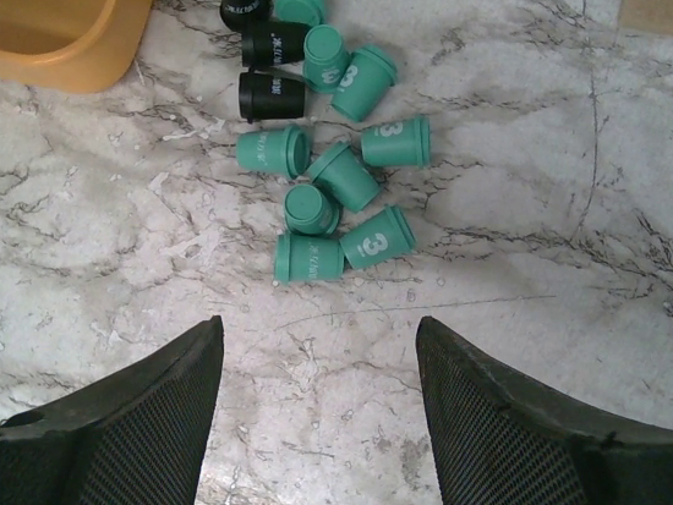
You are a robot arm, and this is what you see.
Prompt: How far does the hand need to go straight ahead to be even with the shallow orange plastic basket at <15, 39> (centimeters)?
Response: 29.1 centimeters ahead.

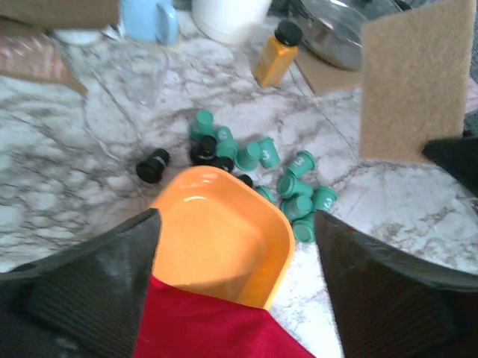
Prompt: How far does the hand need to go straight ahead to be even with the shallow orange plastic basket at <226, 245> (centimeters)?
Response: 9.8 centimeters ahead.

